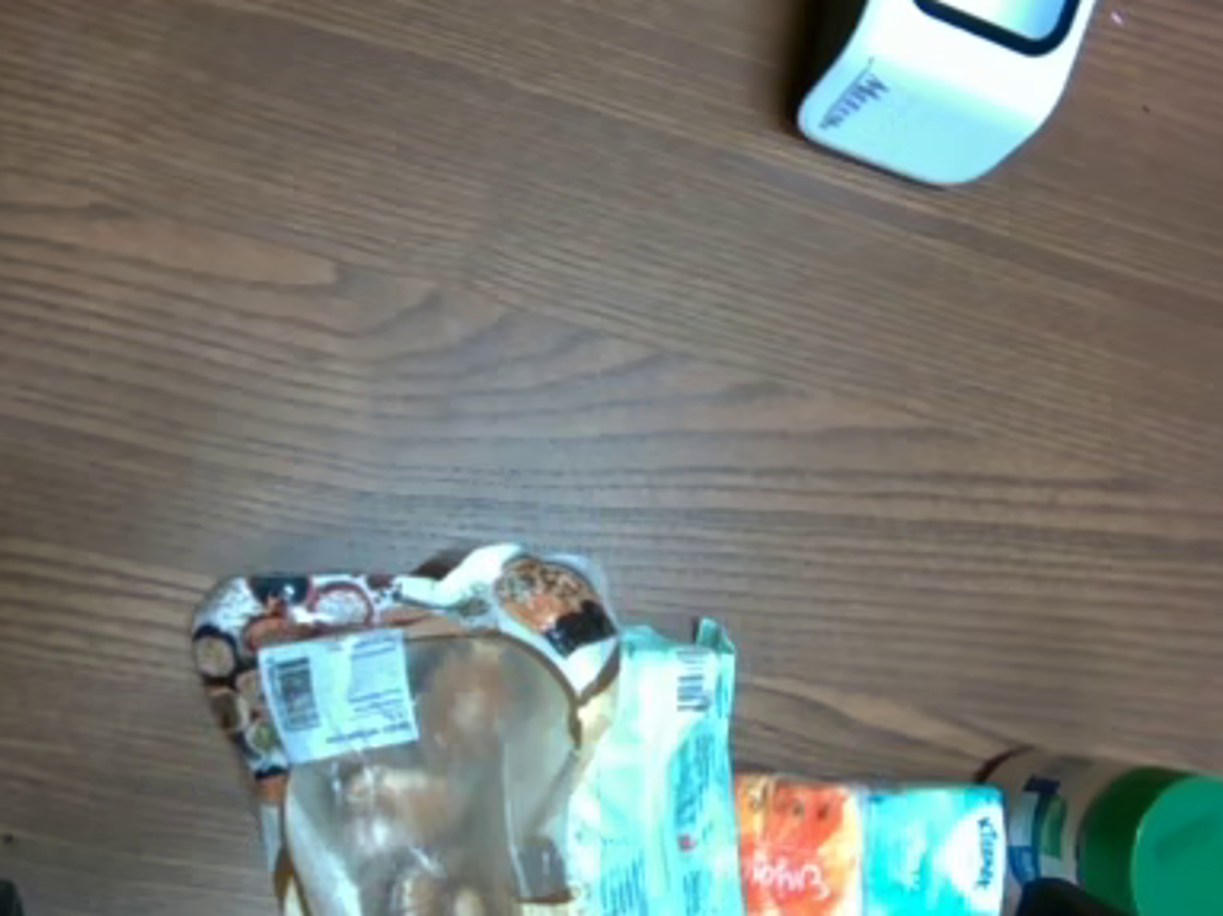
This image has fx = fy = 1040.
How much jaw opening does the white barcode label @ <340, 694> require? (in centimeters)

4.8 cm

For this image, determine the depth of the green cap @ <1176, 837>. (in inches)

14.1 in

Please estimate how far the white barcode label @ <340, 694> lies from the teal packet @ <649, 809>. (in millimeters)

123 mm

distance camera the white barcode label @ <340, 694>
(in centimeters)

33.7 cm

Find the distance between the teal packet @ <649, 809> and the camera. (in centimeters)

37.7 cm

